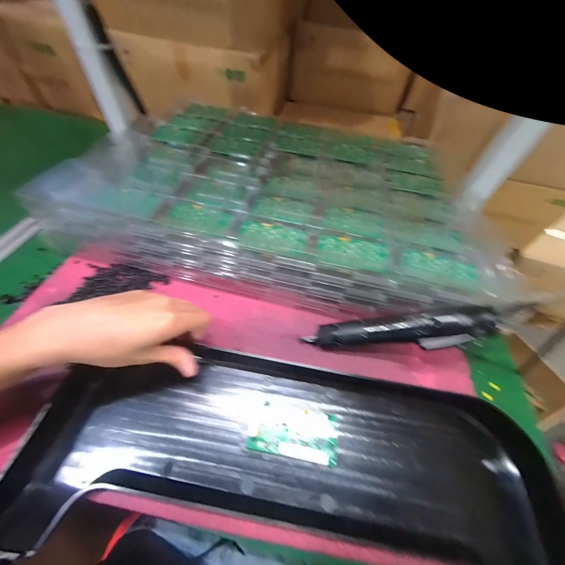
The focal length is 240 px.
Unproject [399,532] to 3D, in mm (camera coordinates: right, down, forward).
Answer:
(111, 236, 229)

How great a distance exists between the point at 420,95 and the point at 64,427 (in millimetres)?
1647

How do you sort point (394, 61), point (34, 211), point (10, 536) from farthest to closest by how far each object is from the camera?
1. point (394, 61)
2. point (34, 211)
3. point (10, 536)

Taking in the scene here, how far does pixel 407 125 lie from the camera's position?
126.0 cm

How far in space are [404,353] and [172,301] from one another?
1.009 feet

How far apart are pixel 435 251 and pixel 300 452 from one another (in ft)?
1.05

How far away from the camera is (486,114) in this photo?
740 mm

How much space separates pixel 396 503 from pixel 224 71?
109.6 centimetres

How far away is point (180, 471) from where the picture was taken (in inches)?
9.72

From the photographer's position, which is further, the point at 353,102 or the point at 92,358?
the point at 353,102

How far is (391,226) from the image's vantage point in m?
0.38

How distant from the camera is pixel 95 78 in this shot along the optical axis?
1.456ft

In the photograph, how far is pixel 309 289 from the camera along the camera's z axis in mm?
339

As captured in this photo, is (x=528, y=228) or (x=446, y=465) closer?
(x=446, y=465)

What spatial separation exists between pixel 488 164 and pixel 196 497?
662mm

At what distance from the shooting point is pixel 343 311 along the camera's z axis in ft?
1.16

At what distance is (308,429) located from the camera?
0.28 meters

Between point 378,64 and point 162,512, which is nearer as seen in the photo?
point 162,512

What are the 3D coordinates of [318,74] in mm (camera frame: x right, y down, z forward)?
(164, -945, 1104)

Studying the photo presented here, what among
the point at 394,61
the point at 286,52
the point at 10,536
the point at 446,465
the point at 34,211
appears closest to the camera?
the point at 10,536

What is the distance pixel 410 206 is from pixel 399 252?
0.12 m

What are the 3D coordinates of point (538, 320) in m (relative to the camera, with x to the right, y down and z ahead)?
(1.384, 0.204, 1.313)

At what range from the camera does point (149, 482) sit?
9.25 inches
